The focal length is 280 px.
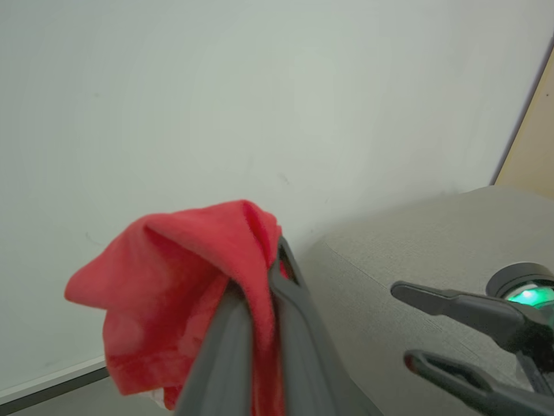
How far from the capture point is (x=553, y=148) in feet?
4.144

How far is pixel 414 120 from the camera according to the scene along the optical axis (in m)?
0.910

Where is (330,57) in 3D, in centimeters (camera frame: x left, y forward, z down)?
(-11.7, 63.4, -32.9)

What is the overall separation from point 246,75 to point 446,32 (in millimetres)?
662

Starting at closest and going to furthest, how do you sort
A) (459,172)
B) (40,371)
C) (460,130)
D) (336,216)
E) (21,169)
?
(21,169)
(40,371)
(336,216)
(460,130)
(459,172)

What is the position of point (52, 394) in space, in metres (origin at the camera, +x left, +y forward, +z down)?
(0.476, 0.526, 0.396)

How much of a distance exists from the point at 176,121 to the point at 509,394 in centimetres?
52.1

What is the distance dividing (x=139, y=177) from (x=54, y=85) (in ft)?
0.588

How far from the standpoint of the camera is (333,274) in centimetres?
61.1

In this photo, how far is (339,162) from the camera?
2.565 feet

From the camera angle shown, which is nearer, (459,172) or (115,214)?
(115,214)

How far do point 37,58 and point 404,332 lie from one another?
698 mm

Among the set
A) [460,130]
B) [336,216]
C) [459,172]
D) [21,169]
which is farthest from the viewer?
[459,172]

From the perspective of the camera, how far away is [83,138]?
416mm

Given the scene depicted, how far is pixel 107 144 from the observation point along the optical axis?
17.26 inches

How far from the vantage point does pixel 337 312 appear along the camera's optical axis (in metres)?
0.597

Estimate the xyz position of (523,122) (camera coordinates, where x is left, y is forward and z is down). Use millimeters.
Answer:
(-1152, 1360, -402)

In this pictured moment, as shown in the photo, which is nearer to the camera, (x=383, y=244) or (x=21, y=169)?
(x=21, y=169)

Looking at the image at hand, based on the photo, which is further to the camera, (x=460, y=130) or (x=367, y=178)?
(x=460, y=130)

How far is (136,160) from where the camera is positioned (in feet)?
1.556

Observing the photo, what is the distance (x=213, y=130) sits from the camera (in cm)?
53.9

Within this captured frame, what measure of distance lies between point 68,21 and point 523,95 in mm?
1750

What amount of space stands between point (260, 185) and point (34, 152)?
1.373ft
